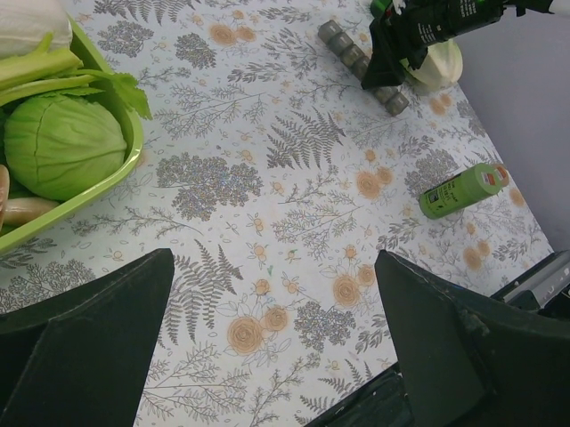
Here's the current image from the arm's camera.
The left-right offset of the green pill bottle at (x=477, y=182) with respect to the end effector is twenty-seven centimetres to the right.
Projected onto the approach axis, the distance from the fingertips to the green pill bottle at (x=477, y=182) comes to twenty-six centimetres.
